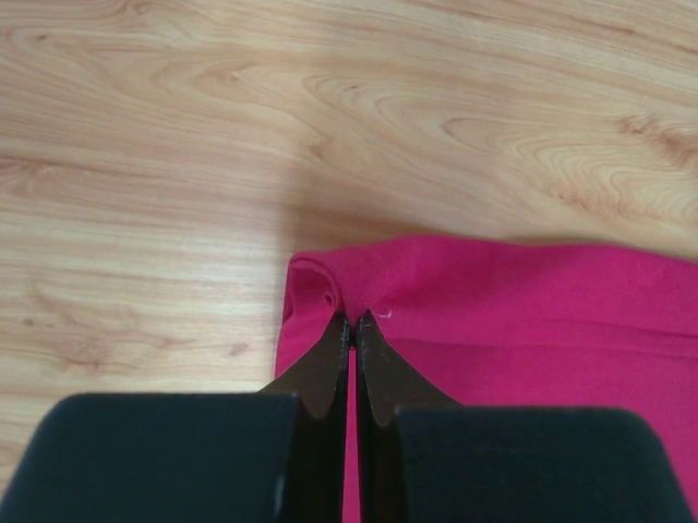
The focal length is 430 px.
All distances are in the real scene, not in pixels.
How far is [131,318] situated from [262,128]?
0.345 ft

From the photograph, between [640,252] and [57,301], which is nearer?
[57,301]

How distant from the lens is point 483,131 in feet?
0.631

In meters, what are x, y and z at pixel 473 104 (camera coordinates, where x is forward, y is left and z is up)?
(0.189, -0.052, 0.072)

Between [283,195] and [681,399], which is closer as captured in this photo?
[283,195]

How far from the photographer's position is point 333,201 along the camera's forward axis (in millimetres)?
192

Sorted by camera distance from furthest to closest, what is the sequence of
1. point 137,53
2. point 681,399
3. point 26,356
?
point 681,399 > point 26,356 > point 137,53

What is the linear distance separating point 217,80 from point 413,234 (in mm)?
107

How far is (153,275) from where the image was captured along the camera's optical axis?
0.191 meters

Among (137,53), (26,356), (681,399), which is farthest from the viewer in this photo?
(681,399)

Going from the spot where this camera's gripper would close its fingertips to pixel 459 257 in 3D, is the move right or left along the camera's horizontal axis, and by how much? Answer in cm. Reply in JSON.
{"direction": "right", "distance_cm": 4.8}

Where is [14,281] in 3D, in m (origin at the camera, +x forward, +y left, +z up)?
(0.185, 0.150, -0.007)

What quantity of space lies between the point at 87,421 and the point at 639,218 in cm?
24.3

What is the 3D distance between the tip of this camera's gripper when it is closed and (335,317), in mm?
13

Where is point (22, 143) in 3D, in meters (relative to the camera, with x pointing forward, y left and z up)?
(0.173, 0.138, 0.050)

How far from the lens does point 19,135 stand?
0.567 ft

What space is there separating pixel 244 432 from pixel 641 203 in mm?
235

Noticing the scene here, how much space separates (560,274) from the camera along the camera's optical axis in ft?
0.657

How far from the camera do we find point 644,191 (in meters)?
0.207

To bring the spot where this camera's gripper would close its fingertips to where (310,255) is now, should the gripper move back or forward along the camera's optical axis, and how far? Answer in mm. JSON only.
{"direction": "forward", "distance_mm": 36}

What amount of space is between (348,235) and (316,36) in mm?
85

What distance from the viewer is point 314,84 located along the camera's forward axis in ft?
0.592

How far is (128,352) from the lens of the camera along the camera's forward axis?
197 mm

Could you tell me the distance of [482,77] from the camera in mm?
187

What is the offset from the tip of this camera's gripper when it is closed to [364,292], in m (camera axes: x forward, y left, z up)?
(0.018, -0.004, 0.009)

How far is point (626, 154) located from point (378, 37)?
0.130m
